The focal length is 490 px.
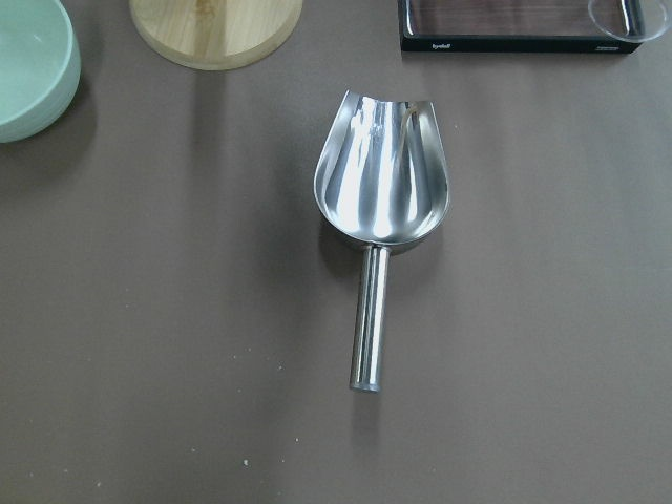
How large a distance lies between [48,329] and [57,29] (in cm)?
22.6

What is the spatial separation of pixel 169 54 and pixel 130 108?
0.187 feet

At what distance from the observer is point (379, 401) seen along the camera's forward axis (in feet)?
1.11

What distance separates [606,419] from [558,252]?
123mm

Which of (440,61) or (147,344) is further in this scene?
(440,61)

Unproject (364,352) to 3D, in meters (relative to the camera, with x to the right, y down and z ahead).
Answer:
(0.017, 0.062, 0.295)

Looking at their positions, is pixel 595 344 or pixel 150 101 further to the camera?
pixel 150 101

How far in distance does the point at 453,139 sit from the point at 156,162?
238 millimetres

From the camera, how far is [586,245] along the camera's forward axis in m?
0.37

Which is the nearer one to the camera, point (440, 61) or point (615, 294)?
point (615, 294)

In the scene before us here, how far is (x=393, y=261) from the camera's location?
14.40 inches

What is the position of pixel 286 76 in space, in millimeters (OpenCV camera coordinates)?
(-43, -146, 407)

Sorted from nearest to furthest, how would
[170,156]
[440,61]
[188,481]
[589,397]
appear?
[188,481] → [589,397] → [170,156] → [440,61]

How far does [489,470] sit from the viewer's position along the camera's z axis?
0.33 meters

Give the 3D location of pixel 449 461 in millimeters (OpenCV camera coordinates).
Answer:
(76, 143, 328)

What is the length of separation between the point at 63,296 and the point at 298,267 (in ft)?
0.56

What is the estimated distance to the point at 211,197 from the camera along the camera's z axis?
14.78 inches

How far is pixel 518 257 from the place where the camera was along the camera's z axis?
36.9cm

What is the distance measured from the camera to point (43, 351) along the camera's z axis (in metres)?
0.34

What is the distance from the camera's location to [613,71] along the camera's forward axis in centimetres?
41.8

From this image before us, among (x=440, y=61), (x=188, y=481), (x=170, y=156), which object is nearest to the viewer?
(x=188, y=481)

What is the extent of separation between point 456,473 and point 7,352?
321 millimetres

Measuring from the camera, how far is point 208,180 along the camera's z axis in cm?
37.9
